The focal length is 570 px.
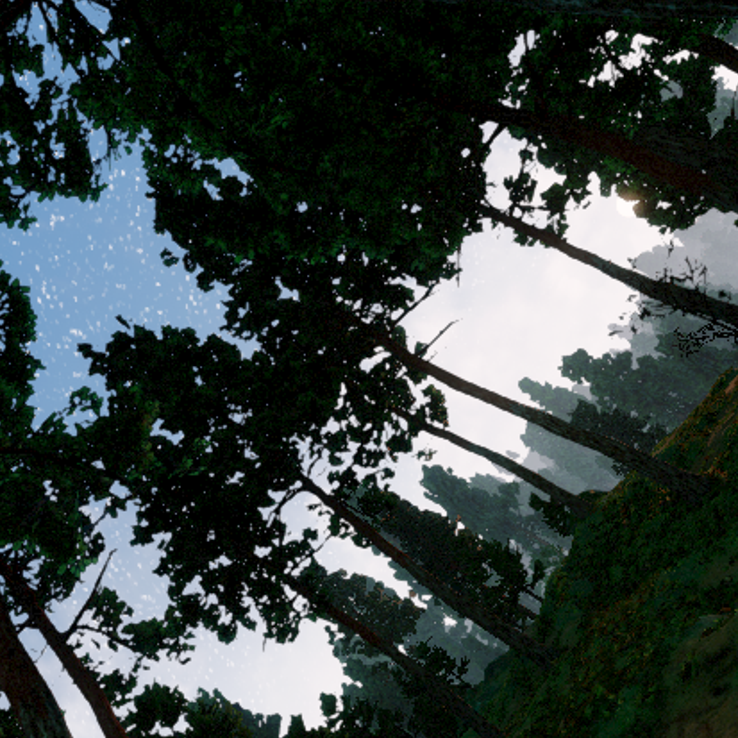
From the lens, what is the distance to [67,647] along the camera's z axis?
37.9 m

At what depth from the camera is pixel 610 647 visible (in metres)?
18.4

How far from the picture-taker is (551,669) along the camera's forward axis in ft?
69.1

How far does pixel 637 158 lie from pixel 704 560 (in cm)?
1270

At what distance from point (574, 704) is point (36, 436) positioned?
1620 centimetres

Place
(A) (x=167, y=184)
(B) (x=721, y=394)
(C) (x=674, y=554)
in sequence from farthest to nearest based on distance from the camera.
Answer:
1. (A) (x=167, y=184)
2. (B) (x=721, y=394)
3. (C) (x=674, y=554)

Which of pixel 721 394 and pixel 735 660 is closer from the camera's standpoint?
pixel 735 660

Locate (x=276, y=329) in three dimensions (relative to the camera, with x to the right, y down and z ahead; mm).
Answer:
(-7129, -2594, 42712)

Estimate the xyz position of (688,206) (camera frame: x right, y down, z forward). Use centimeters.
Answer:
(3140, -1544, 6302)

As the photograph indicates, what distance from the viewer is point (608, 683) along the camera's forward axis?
49.4 ft

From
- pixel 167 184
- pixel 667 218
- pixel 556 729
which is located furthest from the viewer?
pixel 667 218

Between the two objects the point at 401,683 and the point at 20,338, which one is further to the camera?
the point at 401,683

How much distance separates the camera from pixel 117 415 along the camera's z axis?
11744 millimetres

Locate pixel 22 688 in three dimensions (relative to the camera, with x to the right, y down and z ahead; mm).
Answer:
(-5473, 5040, 7945)

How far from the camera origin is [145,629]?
4171 centimetres

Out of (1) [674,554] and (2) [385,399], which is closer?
(1) [674,554]

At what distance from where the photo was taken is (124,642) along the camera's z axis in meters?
43.3

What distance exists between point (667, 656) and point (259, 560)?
1832 centimetres

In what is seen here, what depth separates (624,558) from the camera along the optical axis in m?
24.5

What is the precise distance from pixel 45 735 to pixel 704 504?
21441 mm

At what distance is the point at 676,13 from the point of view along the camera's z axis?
16.4 ft

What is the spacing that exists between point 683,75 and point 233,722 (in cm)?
6411

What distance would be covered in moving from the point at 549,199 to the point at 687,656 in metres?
27.8
